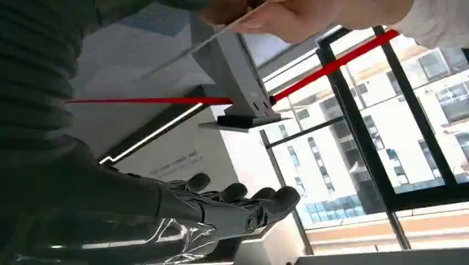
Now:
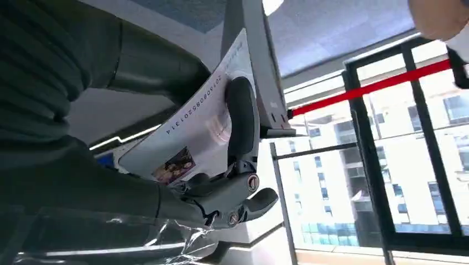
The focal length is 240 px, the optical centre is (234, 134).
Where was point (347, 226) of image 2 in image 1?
[351, 198]
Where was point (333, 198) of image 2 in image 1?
[333, 174]
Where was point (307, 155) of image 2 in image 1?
[300, 137]
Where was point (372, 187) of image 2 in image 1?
[366, 156]
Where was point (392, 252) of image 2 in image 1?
[396, 213]
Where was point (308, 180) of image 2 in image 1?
[305, 162]
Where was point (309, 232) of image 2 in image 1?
[316, 211]
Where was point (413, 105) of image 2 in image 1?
[390, 69]
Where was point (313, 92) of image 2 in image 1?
[293, 75]
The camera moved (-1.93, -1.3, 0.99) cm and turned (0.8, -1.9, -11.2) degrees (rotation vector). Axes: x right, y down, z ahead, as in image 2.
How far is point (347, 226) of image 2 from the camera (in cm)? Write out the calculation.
Same point in image 1: (351, 198)
Lens distortion: small
Without the rotation = (351, 198) rotated by (-0.8, 1.9, 11.2) degrees = (346, 225)
Disparity in x = 346 - 347 = -1 px, too small to triangulate
Depth by eye ≈ 326.0 cm
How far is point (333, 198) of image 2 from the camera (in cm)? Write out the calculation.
Same point in image 1: (333, 174)
Lens distortion: small
Without the rotation = (333, 174) rotated by (-0.8, 1.9, 11.2) degrees = (332, 198)
Disparity in x = 332 - 333 = -1 px, too small to triangulate
Depth by eye ≈ 340.8 cm
